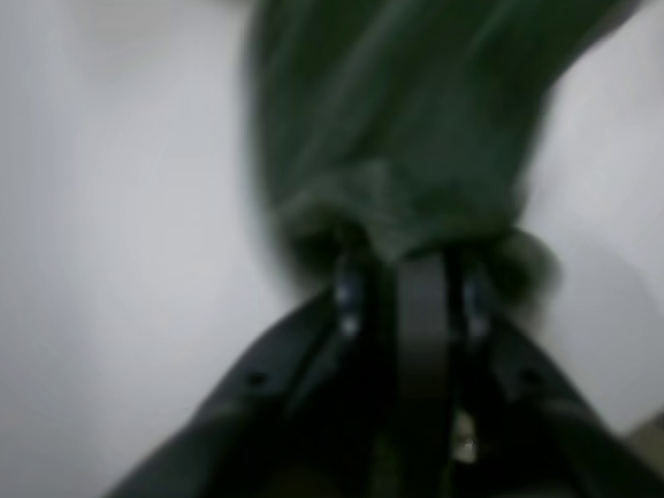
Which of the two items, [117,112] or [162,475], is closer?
[162,475]

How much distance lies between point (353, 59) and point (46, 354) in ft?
0.50

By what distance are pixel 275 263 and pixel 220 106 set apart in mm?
62

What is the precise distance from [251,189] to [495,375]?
161 millimetres

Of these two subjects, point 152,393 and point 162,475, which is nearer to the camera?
point 162,475

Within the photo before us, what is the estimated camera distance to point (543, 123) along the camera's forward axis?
206 mm

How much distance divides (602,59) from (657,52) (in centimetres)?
1.9

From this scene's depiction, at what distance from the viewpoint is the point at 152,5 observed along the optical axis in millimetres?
247

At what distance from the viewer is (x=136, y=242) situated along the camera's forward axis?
23.7 centimetres

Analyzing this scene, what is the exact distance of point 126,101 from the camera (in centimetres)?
24.5

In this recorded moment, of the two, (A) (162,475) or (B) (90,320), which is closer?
(A) (162,475)

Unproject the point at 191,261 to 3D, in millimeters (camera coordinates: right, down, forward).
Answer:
(-49, 5, 232)

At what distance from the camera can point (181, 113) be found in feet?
0.79

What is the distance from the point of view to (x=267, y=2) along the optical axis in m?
0.23

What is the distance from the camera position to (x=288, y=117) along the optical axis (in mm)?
222

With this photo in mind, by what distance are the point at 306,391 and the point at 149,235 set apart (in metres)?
0.17

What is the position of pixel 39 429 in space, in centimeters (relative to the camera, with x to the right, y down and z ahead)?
(-10.5, 6.6, 23.5)

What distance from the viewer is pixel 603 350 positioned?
0.636 ft

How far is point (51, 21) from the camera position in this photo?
0.829 feet

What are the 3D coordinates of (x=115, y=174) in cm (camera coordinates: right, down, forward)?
(-7.7, -2.6, 24.2)

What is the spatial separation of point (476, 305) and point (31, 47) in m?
0.22
